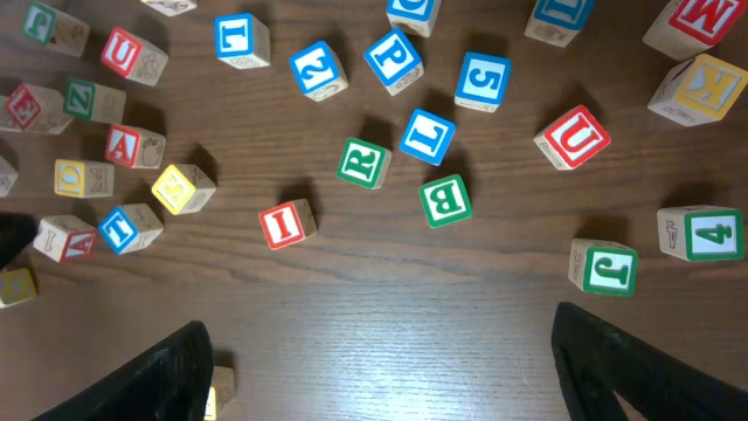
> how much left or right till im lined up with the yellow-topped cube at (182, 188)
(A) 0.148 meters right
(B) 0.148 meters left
(B) 0.148 meters left
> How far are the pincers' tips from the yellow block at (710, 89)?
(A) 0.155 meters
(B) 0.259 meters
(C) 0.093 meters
(B) 0.259 meters
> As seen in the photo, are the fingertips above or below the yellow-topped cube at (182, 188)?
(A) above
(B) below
(B) below
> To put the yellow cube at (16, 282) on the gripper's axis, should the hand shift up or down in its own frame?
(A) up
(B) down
(B) down
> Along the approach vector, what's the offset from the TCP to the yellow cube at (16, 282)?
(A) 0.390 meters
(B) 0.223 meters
(B) 0.223 meters
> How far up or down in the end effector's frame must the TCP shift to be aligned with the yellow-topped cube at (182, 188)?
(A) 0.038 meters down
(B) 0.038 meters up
(A) 0.038 meters down
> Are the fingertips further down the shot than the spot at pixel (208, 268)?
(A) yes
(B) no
(A) yes
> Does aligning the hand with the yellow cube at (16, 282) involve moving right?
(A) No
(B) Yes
(A) No
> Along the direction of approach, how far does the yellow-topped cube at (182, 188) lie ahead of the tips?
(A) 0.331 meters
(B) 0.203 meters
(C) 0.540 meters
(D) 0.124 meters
(B) 0.203 meters
